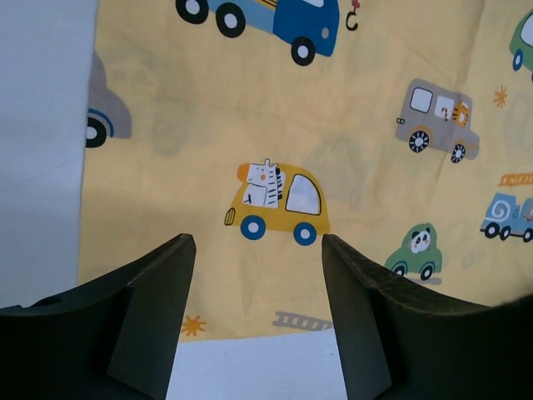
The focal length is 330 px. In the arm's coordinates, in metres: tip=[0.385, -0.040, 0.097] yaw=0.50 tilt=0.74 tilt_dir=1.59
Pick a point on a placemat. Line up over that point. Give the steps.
Placemat: at (275, 125)
Going straight down, the gripper lands at: (212, 200)
Offset right in the image ≈ 0.047 m
Offset up in the image ≈ 0.050 m
Image right, in the arm's axes = (cos(yaw), sin(yaw)) = (cos(0.50), sin(0.50)) = (0.878, 0.479)
Image up, in the arm's axes = (-sin(yaw), cos(yaw)) = (-0.479, 0.878)
Move = offset right * image right + offset up * image up = 0.047 * (0.878, 0.479) + 0.050 * (-0.479, 0.878) = (0.017, 0.066) m
Target = tip + move = (0.385, -0.040) + (0.017, 0.066) = (0.402, 0.026) m
Distance to move = sqrt(0.017^2 + 0.066^2) = 0.068 m
Already lined up (within 0.02 m)? 0.068 >= 0.02, so no
